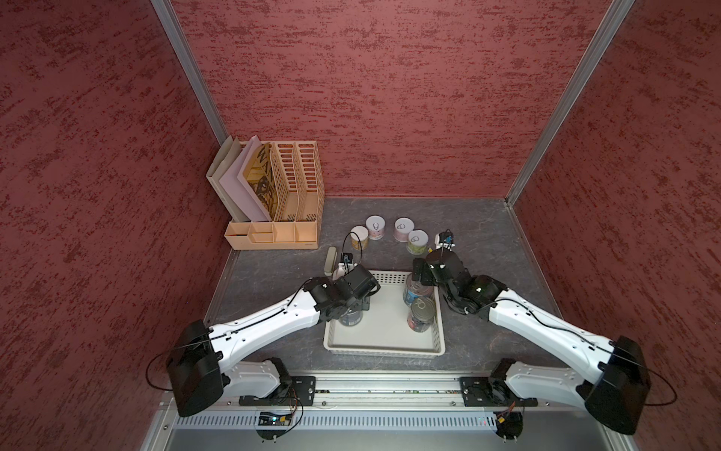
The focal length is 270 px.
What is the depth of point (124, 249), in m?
0.621
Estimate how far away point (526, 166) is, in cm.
110.7
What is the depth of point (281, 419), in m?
0.718
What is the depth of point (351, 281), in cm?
59.9
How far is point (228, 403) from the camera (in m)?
0.732
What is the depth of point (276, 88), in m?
0.888
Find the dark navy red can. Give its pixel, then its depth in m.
(423, 315), 0.792 m
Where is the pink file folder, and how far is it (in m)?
(230, 179), 0.900 m
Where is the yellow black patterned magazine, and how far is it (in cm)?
(260, 174), 100.8 cm
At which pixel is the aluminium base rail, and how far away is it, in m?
(332, 401), 0.745 m
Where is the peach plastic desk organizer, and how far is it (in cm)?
(272, 194), 107.8 cm
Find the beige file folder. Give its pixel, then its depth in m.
(232, 149), 0.960 m
